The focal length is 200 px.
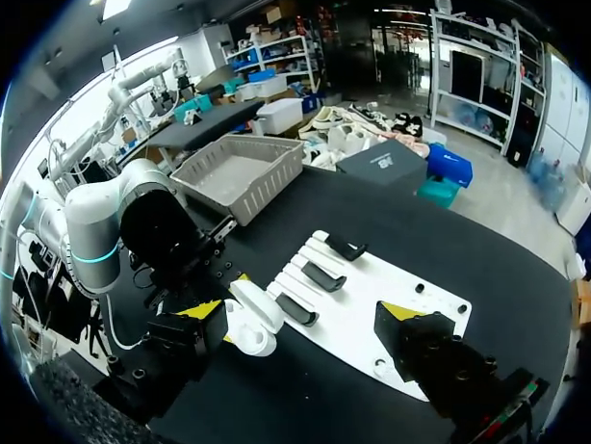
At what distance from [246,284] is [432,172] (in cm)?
132.3

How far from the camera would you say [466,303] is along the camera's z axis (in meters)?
0.204

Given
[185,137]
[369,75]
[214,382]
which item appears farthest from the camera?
[369,75]

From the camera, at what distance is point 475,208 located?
47.31 inches

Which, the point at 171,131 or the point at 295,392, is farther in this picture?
the point at 171,131

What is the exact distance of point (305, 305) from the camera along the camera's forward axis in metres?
0.274

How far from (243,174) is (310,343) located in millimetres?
474

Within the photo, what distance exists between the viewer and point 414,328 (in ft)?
0.221

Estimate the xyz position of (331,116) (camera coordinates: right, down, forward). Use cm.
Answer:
(19.4, -58.6, 99.9)

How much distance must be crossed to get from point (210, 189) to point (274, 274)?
36.4 cm

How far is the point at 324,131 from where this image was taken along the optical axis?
1.007 m

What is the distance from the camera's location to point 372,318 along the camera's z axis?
0.783ft

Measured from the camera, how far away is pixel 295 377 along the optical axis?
21.2 centimetres

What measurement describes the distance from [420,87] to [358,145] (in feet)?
12.041

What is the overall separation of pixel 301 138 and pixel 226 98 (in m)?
2.562

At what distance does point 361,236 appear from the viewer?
13.48 inches

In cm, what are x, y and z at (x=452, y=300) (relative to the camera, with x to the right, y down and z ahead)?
(23.1, 11.4, 21.6)

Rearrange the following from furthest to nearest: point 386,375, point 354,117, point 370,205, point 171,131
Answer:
1. point 171,131
2. point 354,117
3. point 370,205
4. point 386,375

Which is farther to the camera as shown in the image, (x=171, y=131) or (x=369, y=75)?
(x=369, y=75)

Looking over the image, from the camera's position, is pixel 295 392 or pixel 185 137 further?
pixel 185 137

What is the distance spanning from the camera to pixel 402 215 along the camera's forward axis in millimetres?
354

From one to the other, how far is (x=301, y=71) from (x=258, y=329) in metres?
3.789

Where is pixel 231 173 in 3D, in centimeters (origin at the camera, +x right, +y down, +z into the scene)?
(-19.6, -14.8, 58.8)
